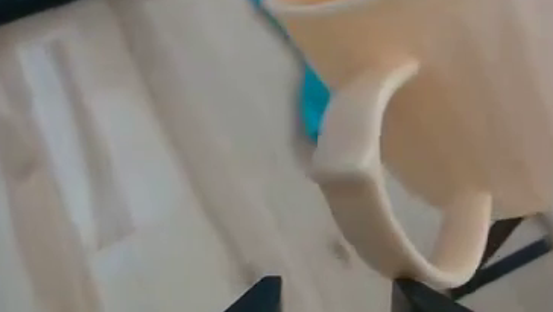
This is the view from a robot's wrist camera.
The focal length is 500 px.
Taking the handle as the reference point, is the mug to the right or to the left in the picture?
Right.
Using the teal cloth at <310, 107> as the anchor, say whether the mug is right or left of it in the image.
Right.
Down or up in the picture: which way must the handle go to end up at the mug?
Up.
